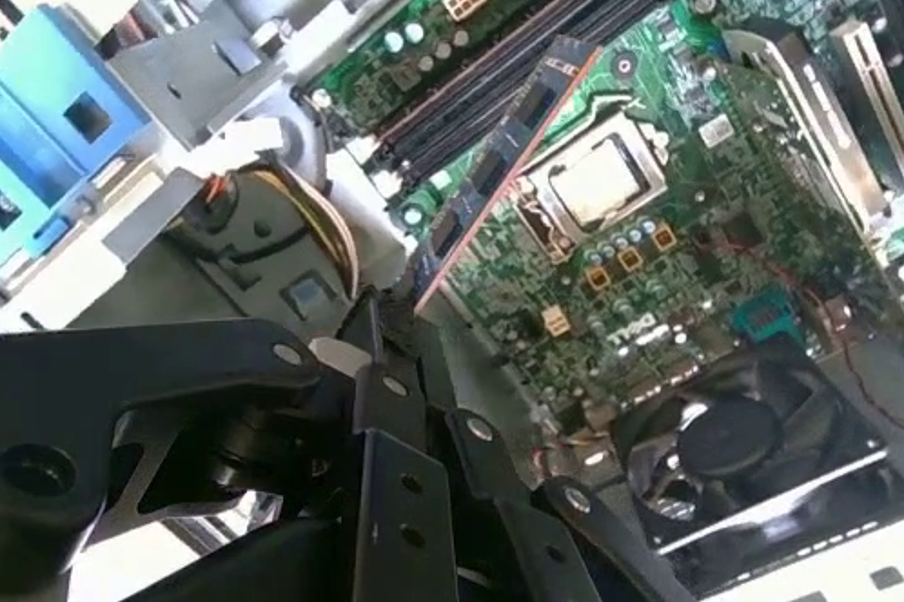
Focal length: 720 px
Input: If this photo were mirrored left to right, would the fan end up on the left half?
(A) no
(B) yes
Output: (B) yes
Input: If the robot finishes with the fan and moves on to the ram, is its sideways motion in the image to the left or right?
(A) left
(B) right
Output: (A) left
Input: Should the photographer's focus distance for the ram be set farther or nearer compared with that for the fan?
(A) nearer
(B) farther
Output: (A) nearer
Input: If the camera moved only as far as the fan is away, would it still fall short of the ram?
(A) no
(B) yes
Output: (A) no
